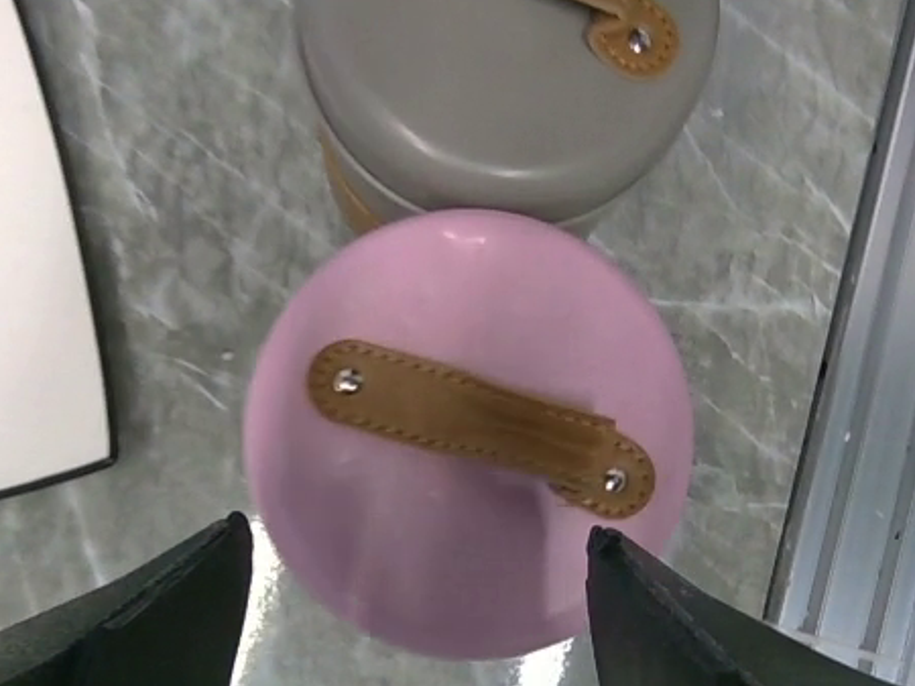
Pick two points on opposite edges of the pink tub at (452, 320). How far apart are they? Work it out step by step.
Physical span ~ 10.2 cm
Edges: (307, 587), (628, 281)
Apparent span = sqrt((628 - 307)**2 + (587 - 281)**2) = 443 px
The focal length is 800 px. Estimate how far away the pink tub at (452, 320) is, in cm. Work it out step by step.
Depth = focal length * physical span / apparent span = 800 * 10.2 / 443 = 18.4 cm
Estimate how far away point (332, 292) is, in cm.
17.9
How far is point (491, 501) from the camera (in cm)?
17.8
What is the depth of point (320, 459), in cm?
17.6
